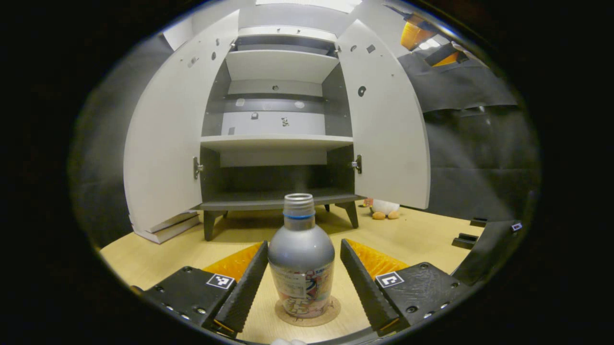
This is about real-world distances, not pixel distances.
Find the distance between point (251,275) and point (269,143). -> approximately 39.2 centimeters
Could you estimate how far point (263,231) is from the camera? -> approximately 46.4 centimeters
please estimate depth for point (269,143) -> approximately 42.5 centimeters
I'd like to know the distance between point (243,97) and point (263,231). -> approximately 64.2 centimeters
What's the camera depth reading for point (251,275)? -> approximately 8.7 centimeters
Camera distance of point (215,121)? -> approximately 45.8 centimeters
